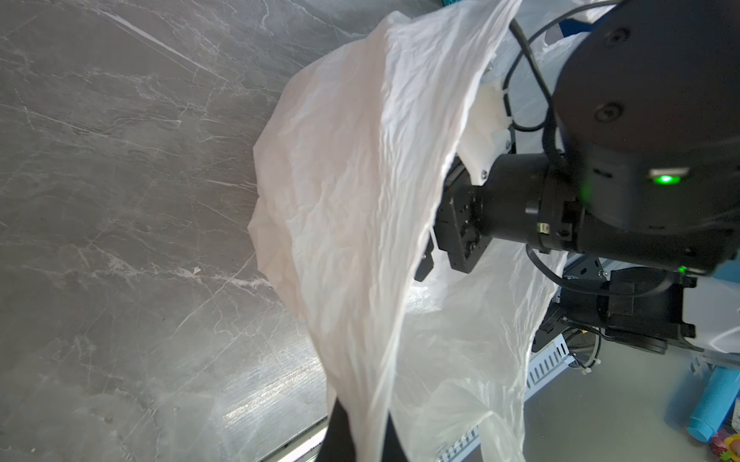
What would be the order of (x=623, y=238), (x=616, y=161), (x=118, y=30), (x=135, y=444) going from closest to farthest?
1. (x=616, y=161)
2. (x=623, y=238)
3. (x=135, y=444)
4. (x=118, y=30)

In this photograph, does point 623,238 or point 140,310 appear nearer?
point 623,238

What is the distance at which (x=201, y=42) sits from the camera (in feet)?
0.99

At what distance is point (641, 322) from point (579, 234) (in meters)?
0.28

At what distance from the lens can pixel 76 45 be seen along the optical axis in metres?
0.27

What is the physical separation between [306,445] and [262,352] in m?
0.11

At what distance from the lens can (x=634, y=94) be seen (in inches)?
3.50

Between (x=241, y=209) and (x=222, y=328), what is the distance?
12.1 centimetres

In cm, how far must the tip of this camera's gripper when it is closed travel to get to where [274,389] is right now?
23.8

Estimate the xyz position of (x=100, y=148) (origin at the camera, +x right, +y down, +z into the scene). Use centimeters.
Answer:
(-26.5, -7.5, 26.2)

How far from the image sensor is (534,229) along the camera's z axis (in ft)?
0.53

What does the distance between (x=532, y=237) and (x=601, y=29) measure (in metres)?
0.10

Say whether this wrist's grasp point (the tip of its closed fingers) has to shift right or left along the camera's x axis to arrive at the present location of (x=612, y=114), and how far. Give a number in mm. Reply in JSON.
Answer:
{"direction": "right", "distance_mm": 89}

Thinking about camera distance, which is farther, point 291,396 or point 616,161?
point 291,396

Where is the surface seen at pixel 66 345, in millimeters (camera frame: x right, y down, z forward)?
(-270, 101, 236)

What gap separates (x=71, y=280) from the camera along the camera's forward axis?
243 mm

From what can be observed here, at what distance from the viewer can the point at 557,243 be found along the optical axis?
0.509ft

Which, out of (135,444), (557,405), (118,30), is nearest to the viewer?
(135,444)

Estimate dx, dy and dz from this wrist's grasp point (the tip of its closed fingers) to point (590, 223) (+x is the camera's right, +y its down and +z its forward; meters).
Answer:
(0.123, -0.052, 0.044)

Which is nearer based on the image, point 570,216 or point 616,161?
point 616,161

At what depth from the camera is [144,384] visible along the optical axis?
24.9cm

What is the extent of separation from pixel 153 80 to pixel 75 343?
257mm

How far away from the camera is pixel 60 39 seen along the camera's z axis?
26.3 centimetres

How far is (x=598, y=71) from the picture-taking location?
0.10 metres

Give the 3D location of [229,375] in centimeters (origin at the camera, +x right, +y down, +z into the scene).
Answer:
(-13.8, 14.5, 27.0)

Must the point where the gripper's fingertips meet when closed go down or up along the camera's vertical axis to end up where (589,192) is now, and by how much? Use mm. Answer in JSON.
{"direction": "up", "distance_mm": 64}

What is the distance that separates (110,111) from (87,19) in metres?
0.10
